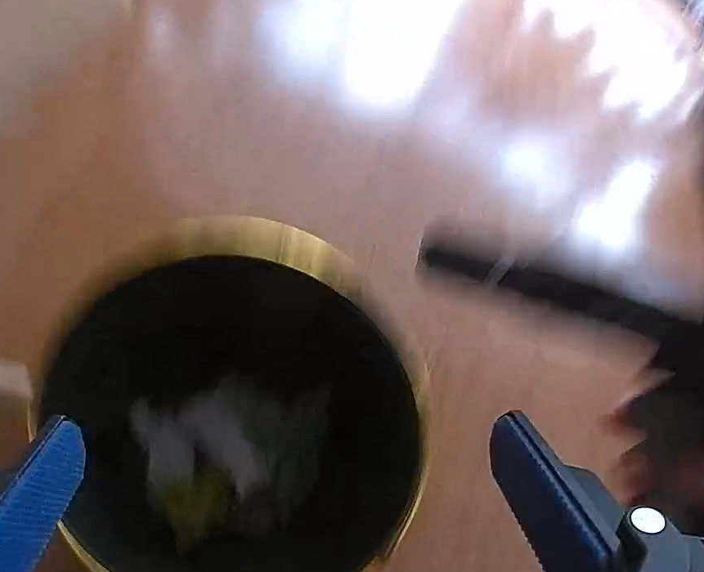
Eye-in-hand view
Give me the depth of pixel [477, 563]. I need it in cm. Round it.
48

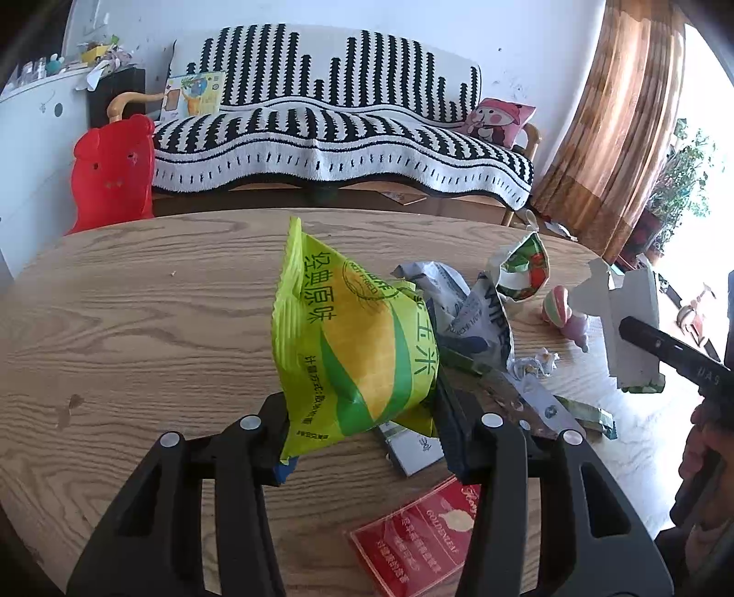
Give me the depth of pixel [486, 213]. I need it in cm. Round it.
118

